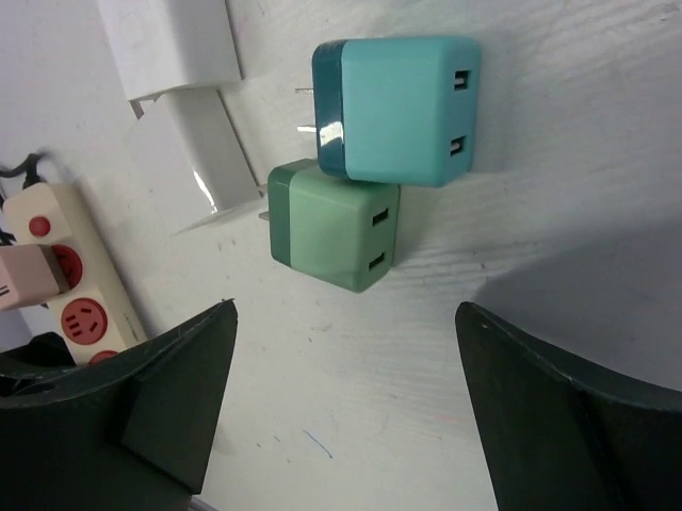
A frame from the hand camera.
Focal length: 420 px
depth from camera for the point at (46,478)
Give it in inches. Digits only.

2.4

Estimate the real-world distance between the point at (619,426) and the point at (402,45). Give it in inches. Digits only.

3.9

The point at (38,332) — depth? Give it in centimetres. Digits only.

64.9

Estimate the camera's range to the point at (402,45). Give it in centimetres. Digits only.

10.9

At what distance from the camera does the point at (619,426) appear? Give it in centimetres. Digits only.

5.8

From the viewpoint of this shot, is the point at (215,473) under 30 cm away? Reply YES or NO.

NO

